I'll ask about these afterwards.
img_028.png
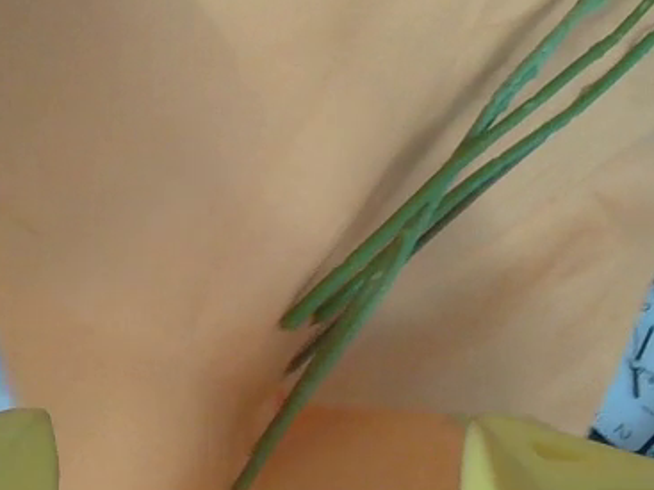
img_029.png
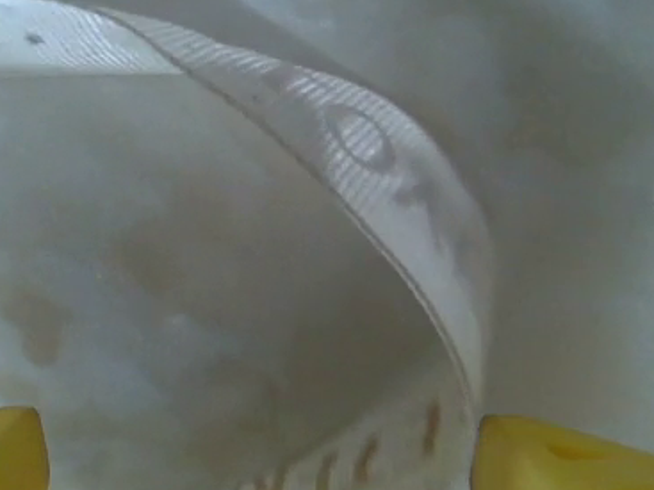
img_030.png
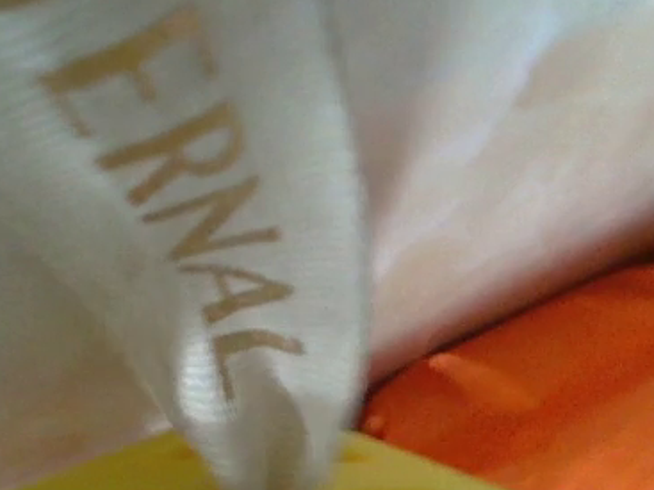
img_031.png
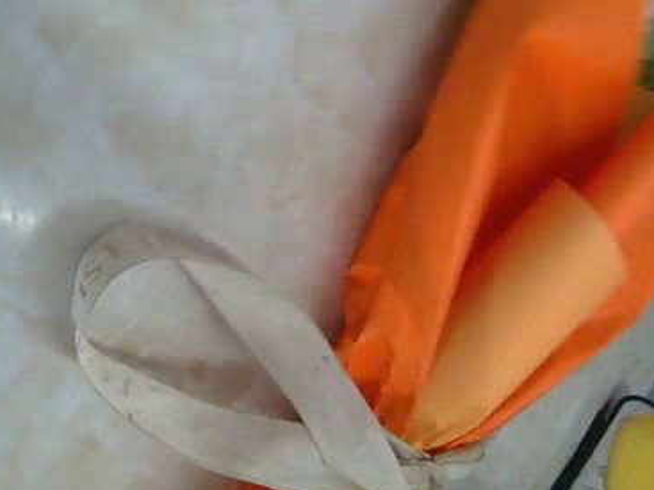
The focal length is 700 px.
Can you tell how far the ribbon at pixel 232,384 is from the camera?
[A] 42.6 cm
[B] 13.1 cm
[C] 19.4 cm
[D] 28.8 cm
[D]
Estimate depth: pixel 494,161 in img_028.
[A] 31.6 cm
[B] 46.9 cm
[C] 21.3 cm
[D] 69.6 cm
[A]
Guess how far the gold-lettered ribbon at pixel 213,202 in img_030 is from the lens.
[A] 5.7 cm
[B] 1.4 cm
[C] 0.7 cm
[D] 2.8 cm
[A]
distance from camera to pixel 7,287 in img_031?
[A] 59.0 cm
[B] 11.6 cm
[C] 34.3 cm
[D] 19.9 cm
[D]
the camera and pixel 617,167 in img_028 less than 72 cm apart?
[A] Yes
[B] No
[A]
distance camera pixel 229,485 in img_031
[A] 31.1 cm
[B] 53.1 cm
[A]
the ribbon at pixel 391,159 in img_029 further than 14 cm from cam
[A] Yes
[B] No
[B]
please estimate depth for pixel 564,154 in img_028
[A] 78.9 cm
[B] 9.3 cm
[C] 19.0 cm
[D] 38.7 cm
[D]
